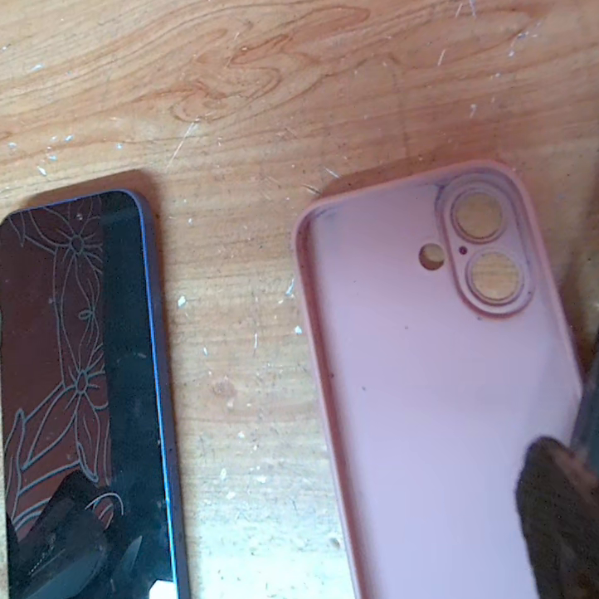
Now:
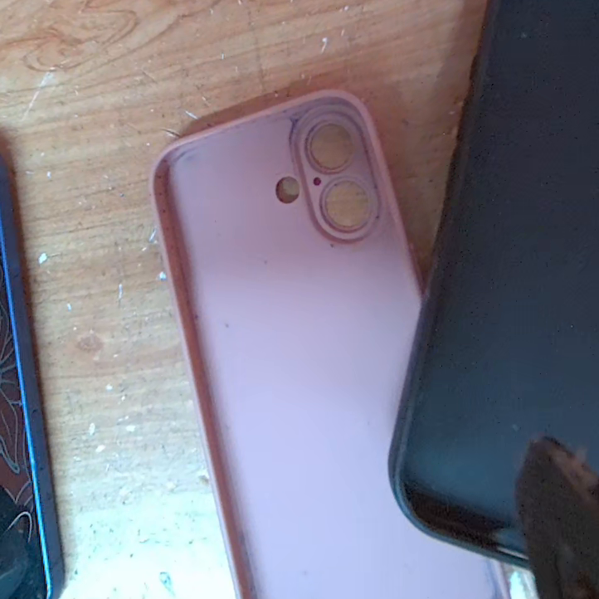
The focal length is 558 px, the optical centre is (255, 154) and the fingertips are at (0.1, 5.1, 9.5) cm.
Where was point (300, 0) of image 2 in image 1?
[448, 64]
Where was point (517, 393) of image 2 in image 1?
out of view
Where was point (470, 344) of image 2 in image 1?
out of view
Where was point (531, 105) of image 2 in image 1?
out of view
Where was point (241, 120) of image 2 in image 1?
[386, 184]
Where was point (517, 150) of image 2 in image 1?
out of view
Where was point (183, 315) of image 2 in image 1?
[321, 373]
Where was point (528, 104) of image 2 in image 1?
out of view
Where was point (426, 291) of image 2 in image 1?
[588, 380]
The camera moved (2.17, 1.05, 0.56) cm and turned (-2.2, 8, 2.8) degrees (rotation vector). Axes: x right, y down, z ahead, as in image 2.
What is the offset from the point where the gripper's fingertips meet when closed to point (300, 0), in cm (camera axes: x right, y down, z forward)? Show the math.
Same point in image 1: (448, 64)
Lens distortion: small
Corrected for the turn = (448, 64) rotated by (2.2, -8, -2.8) degrees = (360, 38)
Disparity in x = 360 − 300 = 60 px
Pixels from centre = 360 − 255 = 105 px
Depth = (focal length × move right − pixels from centre × move ahead) / disparity = (558 × 2.17 − 105 × 0.56) / 60 = (1210.86 − 58.8) / 60 = 1152.06 / 60 = 19.2 cm
Right of the camera ≈ 1.6 cm
Down from the camera ≈ -4.9 cm
From the fingertips = (right, down, depth) − fingertips = (1.6, -4.9, 19.2) − (0.1, 5.1, 9.5) = (1.5, -10.0, 9.7) cm
Would the fingertips close on that exact spot? no
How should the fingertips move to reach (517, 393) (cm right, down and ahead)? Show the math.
Same point in image 1: out of view, so can't triangulate
Depth by eye ≈ 15.4 cm
Right of the camera ≈ 7.2 cm
Down from the camera ≈ 6.2 cm
From the fingertips = (right, down, depth) − fingertips = (7.2, 6.2, 15.4) − (0.1, 5.1, 9.5) = (7.1, 1.1, 5.9) cm
Would the fingertips close on that exact spot? no
